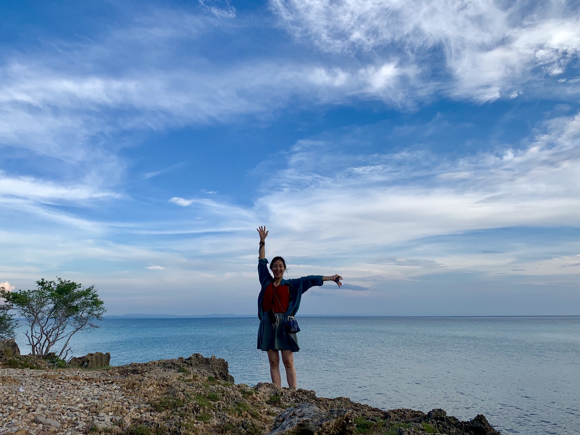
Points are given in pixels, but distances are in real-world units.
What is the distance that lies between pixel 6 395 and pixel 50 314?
16348 millimetres

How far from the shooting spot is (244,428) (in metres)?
6.37

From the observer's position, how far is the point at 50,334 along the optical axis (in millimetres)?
20178

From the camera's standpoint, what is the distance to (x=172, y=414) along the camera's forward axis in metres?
6.57

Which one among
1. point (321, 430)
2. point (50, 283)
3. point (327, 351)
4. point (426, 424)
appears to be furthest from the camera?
point (327, 351)

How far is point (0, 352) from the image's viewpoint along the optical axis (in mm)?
13542

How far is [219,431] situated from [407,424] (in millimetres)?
2955

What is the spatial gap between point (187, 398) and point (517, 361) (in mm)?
30642

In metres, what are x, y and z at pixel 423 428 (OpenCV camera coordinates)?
(1.97, 3.14, 6.29)

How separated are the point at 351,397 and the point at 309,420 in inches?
489

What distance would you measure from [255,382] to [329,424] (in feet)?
50.8

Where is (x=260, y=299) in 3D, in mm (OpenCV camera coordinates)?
(-588, 1650, 8420)

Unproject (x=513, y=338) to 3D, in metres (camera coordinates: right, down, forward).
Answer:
(31.41, 17.10, 59.83)

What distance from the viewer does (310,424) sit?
210 inches

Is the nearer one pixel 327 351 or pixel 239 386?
pixel 239 386

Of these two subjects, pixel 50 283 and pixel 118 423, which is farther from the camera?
pixel 50 283

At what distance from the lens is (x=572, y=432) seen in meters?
12.2

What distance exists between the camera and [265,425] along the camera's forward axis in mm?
6622

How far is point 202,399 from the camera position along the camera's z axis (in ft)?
24.6

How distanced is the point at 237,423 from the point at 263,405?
118 centimetres

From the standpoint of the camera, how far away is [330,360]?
3093cm

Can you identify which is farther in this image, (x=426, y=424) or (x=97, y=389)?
(x=97, y=389)

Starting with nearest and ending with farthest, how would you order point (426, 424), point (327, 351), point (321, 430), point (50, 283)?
1. point (321, 430)
2. point (426, 424)
3. point (50, 283)
4. point (327, 351)
